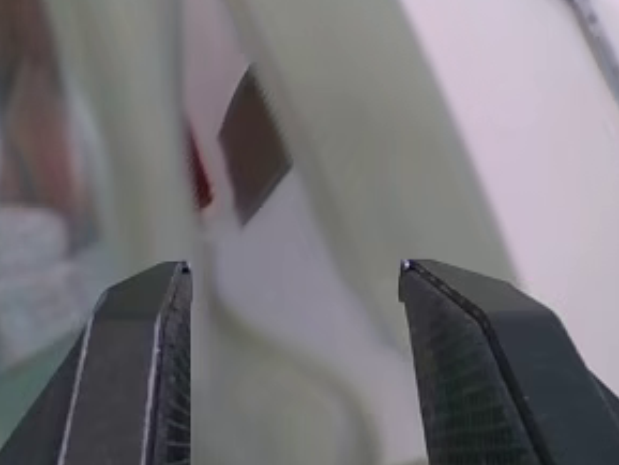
The spot at pixel column 148, row 298: more than 3 cm from the lens or not? (yes/no)
Answer:
Yes
How far off is the spot at pixel column 108, row 410 from whoever took this picture? Roughly is fine.
Answer:
About 7 cm
In this picture, how far from the camera is the spot at pixel column 123, row 326? Roughly is fine.
Answer:
About 8 cm
Now find how far the spot at pixel column 52, row 427 is from the spot at pixel column 476, row 307. Roughly is fine.
Answer:
About 4 cm
Any idea how far the spot at pixel column 123, row 326 is from the spot at pixel column 91, row 412? Roughly is fine.
Answer:
About 1 cm
What is the distance between the camera and the spot at pixel column 52, row 427? Roughly is fine.
Answer:
About 6 cm
Determine whether the spot at pixel column 91, row 412 is located at a distance greater than 5 cm from the camera. (yes/no)
Answer:
Yes
